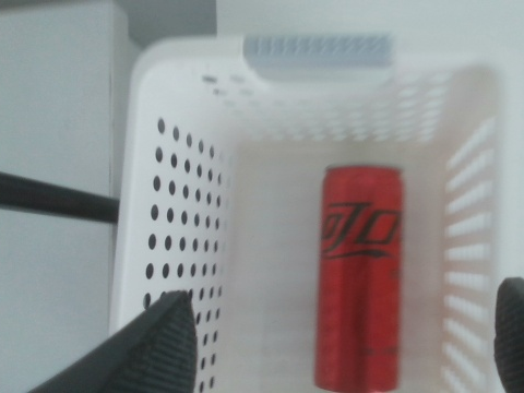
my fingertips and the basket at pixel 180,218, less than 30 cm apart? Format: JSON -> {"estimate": true}
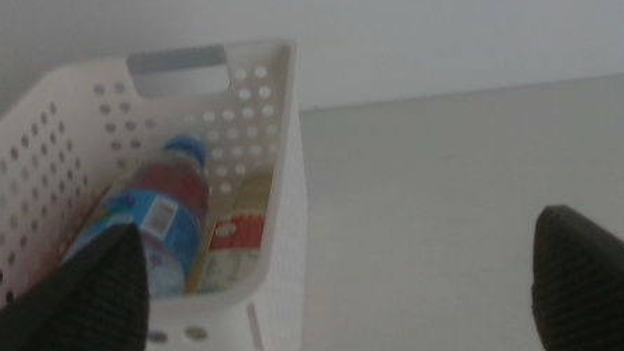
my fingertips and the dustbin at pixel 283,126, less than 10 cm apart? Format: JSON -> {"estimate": false}
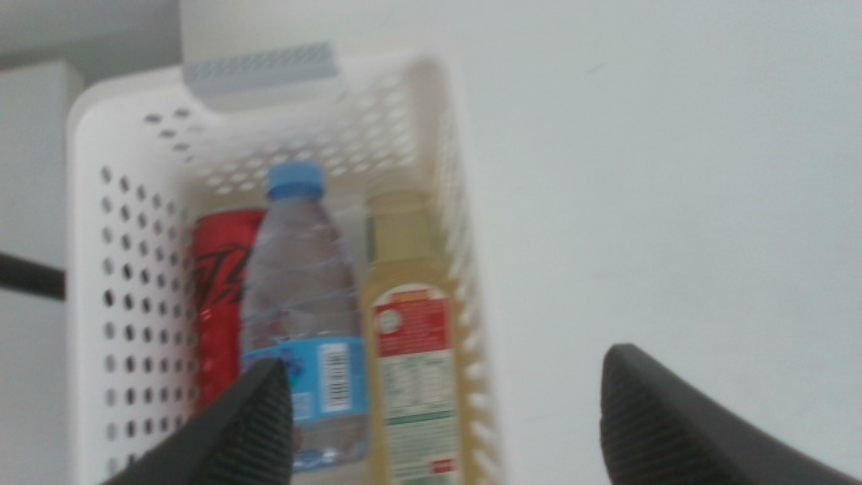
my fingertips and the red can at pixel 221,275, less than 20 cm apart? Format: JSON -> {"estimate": false}
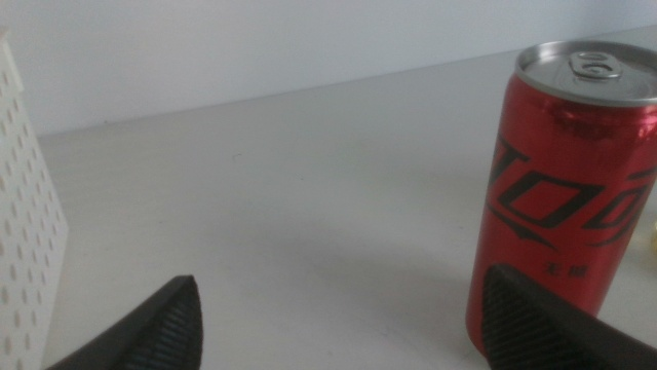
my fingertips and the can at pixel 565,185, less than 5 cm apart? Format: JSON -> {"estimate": false}
